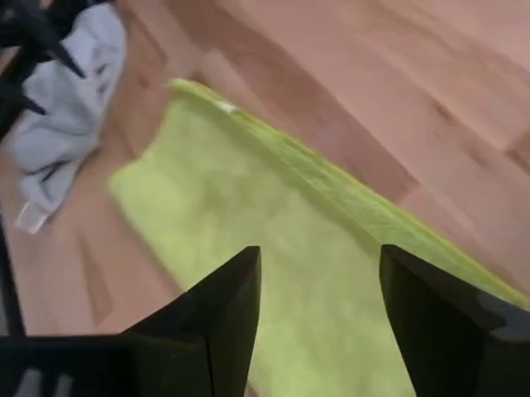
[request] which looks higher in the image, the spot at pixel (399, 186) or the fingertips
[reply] the spot at pixel (399, 186)
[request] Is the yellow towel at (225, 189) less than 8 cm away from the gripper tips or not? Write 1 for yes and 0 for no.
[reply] 0
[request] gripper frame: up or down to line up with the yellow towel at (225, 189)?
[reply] down
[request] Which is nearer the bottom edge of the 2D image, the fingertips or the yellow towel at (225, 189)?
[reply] the fingertips
